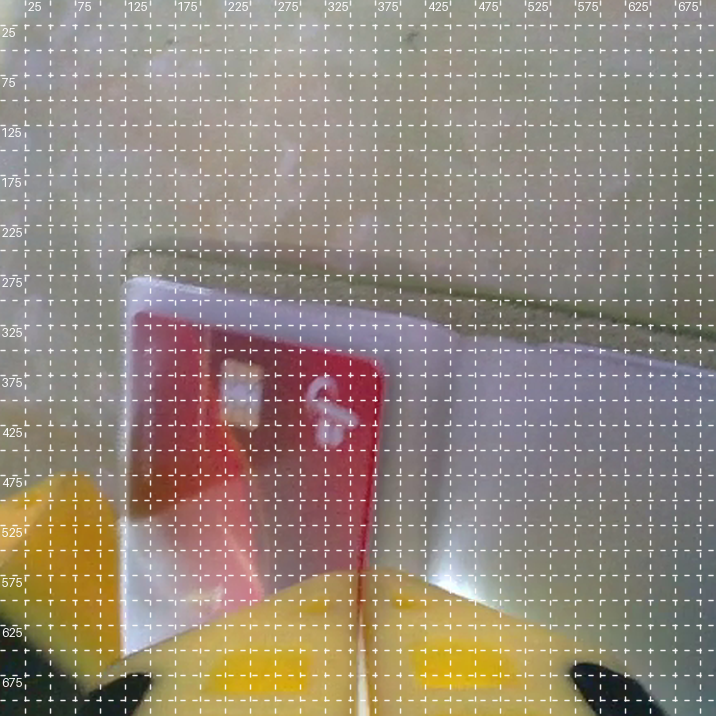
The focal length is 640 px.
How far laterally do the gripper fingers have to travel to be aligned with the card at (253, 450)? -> 1.9 cm left.
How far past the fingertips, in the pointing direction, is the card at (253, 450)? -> 2.9 cm.
